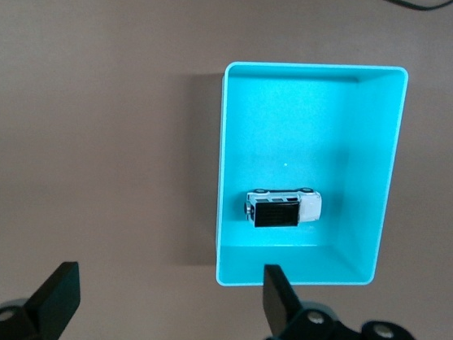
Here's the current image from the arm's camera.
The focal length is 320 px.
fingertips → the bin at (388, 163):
38.7 cm
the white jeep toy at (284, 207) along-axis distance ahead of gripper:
32.4 cm
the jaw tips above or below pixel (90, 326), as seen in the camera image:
above
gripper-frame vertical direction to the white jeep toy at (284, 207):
down
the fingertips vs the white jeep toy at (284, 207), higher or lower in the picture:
lower
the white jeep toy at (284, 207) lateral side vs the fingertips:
right
